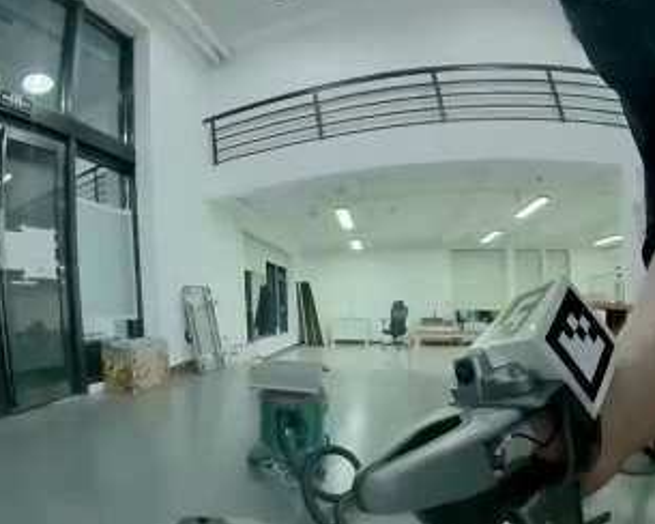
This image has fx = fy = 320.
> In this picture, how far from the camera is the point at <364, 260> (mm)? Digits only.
9108
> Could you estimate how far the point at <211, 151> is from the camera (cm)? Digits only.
463.4
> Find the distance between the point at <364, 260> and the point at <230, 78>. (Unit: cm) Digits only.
561.8
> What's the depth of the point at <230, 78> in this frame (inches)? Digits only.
187.4
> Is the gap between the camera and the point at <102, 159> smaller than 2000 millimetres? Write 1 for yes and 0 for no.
0
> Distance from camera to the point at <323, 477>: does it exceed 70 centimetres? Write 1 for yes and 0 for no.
1
